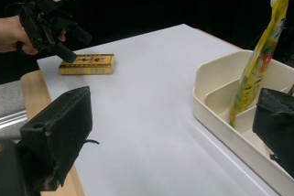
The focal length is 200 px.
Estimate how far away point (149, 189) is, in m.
0.25
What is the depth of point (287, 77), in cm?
31.6
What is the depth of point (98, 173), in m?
0.27
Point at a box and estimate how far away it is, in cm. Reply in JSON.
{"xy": [86, 64], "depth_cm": 46.0}
